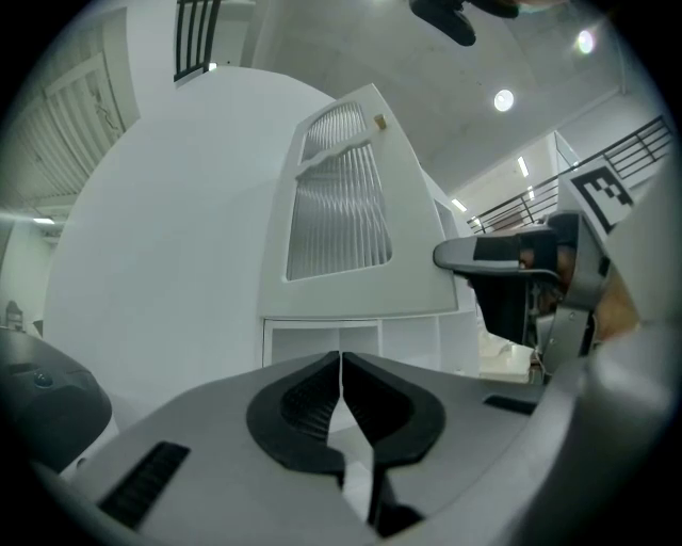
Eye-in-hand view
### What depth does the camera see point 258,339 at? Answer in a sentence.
Its depth is about 27.6 centimetres.

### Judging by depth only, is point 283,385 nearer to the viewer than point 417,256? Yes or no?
Yes

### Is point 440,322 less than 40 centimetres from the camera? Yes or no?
No

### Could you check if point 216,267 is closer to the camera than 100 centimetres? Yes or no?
Yes

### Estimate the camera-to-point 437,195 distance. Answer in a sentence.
It's about 150.2 centimetres away.

